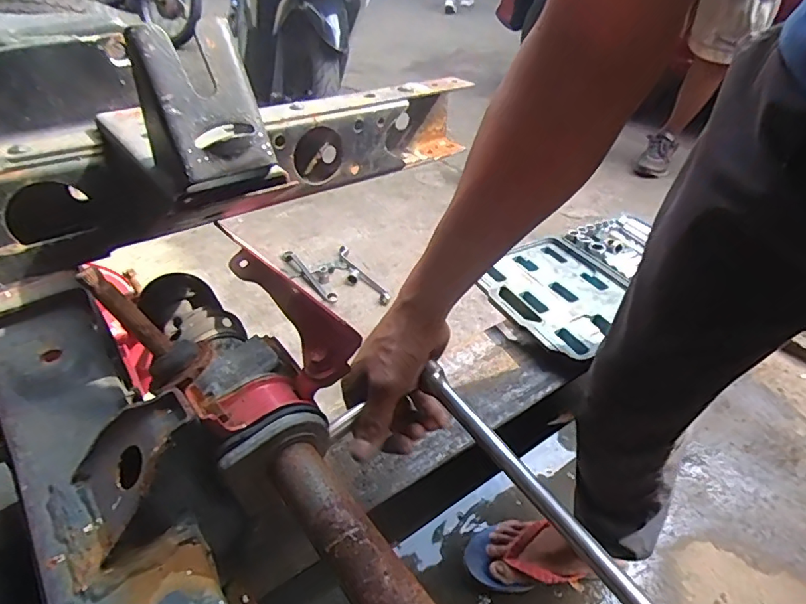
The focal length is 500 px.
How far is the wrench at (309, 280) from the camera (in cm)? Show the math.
Opposite edges: (284, 252), (335, 303)
Physical size across the line of sight ≈ 18.9 cm
Size in pixels = √((335 - 284)² + (303 - 252)²) = 72 px
Distance from the camera = focal length × physical size / size in pixels = 500 × 18.9 / 72 = 131.2 cm
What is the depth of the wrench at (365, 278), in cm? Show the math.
Opposite edges: (338, 253), (386, 305)
Physical size across the line of sight ≈ 18.8 cm
Size in pixels = √((386 - 338)² + (305 - 253)²) = 71 px
Distance from the camera = focal length × physical size / size in pixels = 500 × 18.8 / 71 = 132.4 cm
